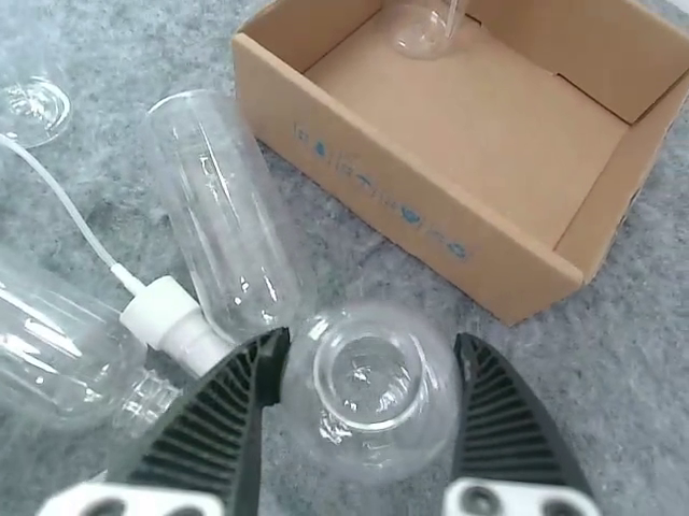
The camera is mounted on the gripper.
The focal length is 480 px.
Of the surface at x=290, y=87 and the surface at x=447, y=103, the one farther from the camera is the surface at x=447, y=103.
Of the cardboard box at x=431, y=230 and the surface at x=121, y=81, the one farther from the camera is the surface at x=121, y=81.
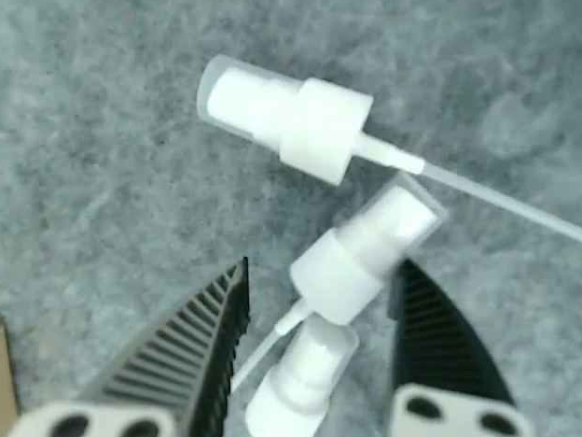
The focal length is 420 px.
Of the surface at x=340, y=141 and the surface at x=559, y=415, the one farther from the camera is the surface at x=559, y=415.
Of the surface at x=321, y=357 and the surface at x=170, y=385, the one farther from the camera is the surface at x=321, y=357.
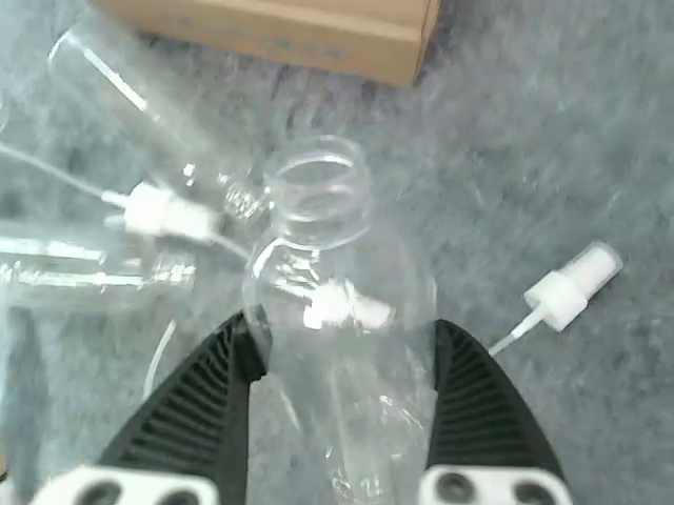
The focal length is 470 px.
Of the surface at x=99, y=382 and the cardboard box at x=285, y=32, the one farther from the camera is the surface at x=99, y=382.
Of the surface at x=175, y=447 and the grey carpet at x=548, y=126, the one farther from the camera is the grey carpet at x=548, y=126.
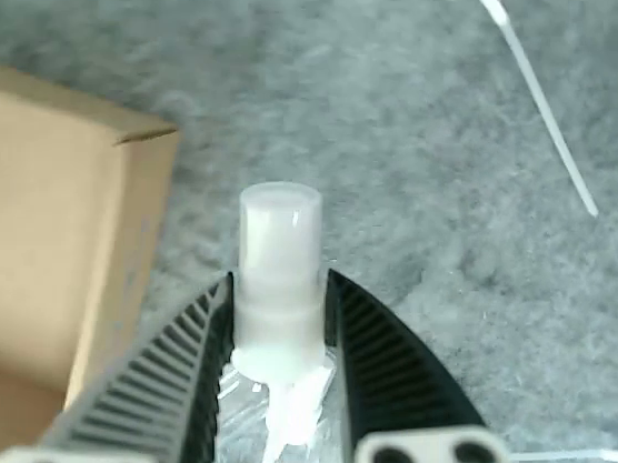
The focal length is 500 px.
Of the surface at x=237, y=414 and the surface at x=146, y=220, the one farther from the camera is the surface at x=237, y=414.
